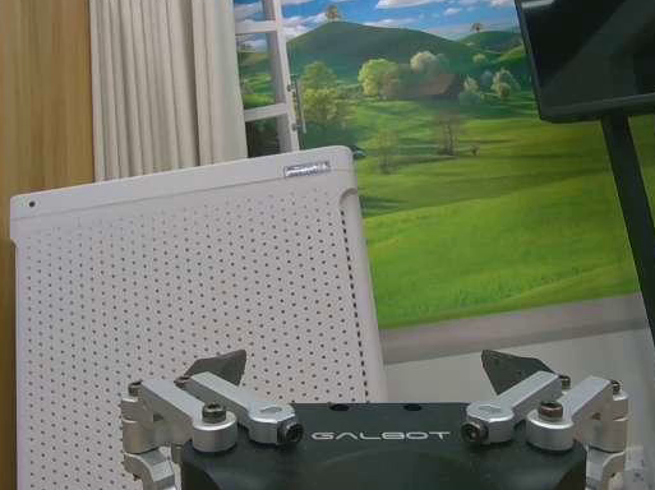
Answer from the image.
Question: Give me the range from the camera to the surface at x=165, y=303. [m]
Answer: About 0.754 m

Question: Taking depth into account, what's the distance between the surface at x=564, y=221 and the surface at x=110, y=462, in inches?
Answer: About 42.8 in

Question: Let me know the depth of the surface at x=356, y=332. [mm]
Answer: About 720 mm

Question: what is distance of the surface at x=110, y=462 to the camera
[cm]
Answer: About 72.2 cm

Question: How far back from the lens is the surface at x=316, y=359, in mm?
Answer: About 717 mm

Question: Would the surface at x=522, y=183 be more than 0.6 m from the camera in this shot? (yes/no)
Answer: Yes

